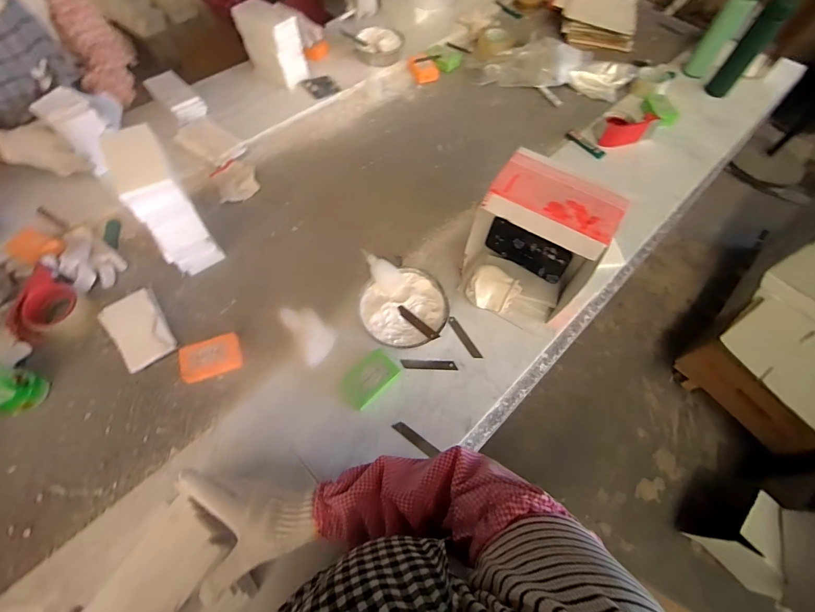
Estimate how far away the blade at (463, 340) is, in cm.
69.3
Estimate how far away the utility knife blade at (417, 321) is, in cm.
65.2
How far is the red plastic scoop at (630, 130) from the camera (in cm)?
94.4
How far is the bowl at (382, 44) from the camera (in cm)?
109.2
